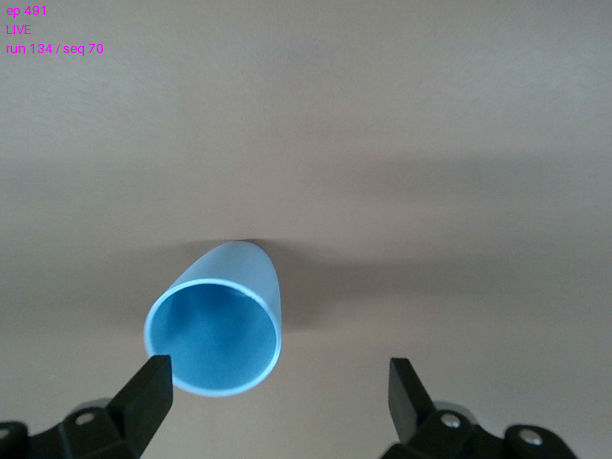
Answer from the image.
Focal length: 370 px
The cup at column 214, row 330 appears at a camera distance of 0.277 m.
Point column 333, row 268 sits 0.312 m from the camera.
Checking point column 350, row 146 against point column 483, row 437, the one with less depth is point column 483, row 437.
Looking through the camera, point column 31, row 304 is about 0.317 m away.
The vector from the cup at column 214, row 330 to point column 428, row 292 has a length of 0.181 m.
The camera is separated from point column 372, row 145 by 0.284 m.
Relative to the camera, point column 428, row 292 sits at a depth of 0.320 m.
